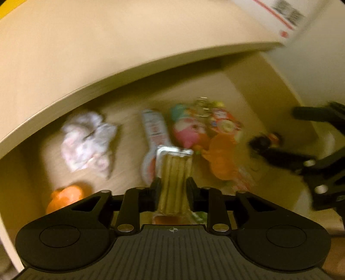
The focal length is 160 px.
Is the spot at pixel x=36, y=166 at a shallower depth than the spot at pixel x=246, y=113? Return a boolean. true
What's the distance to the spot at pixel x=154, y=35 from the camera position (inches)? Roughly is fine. That's 4 inches.
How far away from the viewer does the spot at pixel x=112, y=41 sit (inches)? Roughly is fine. It's roughly 4 inches from the lens.
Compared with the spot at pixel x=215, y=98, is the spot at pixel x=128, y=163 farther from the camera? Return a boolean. false
